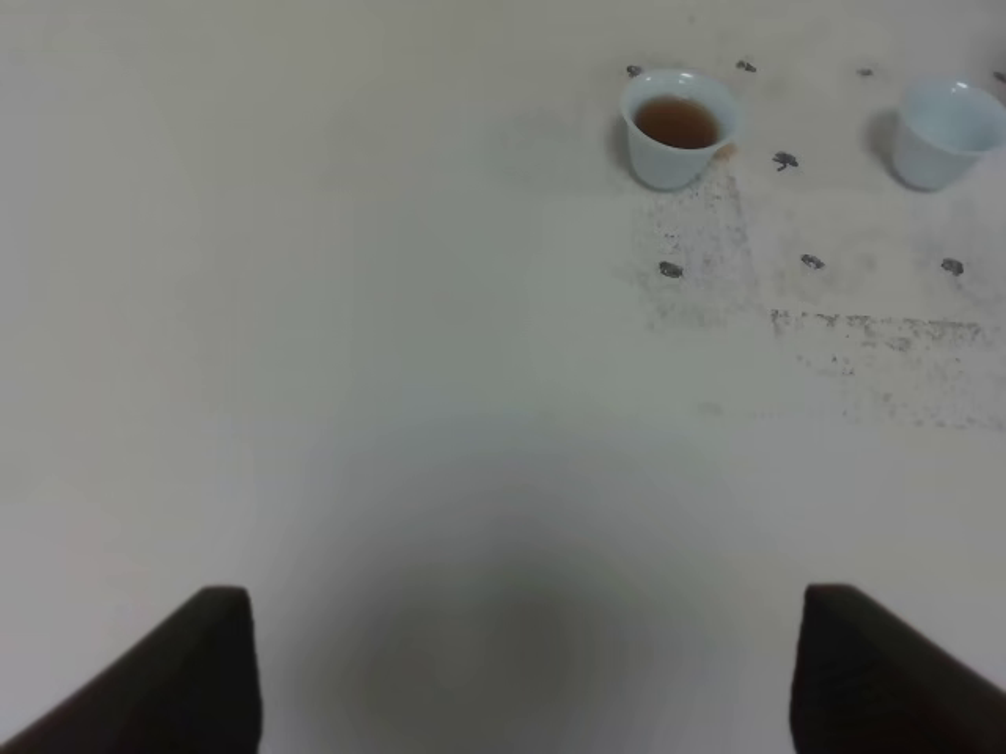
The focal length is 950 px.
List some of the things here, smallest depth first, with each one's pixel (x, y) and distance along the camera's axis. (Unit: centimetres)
1. small white cup: [660, 167], 46.4 cm
2. small white cup: [943, 128], 49.7 cm

